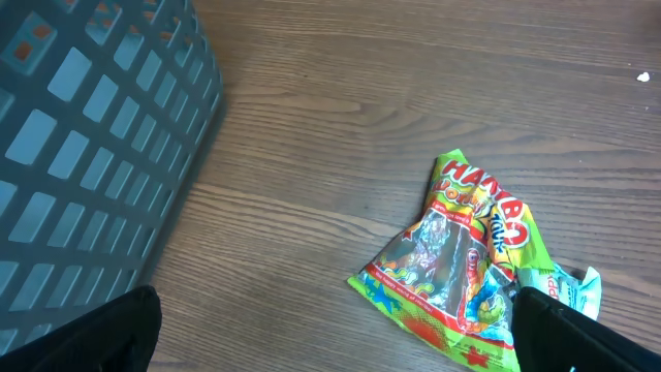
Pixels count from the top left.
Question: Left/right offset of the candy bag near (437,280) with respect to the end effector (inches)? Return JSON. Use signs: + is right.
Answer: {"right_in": 3.3}

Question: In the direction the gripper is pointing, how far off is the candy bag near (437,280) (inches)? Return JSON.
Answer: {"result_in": 5.4}

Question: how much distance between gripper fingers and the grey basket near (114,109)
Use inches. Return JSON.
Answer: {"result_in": 7.5}

